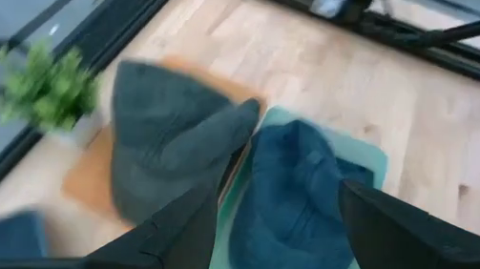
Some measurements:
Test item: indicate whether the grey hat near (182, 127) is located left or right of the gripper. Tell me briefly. That's left.
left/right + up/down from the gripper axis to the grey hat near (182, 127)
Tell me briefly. Go 9.3 cm left and 7.2 cm down.
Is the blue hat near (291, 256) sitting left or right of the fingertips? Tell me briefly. It's right for the blue hat near (291, 256).
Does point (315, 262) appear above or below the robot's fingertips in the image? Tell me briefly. Point (315, 262) appears below the robot's fingertips in the image.
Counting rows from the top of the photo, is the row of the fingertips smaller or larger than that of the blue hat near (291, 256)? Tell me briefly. The row number is smaller for the fingertips.
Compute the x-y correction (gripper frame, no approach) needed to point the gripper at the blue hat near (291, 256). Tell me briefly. Shift 4.4 cm right and 21.0 cm down.
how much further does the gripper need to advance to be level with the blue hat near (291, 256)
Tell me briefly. 20.3 cm.
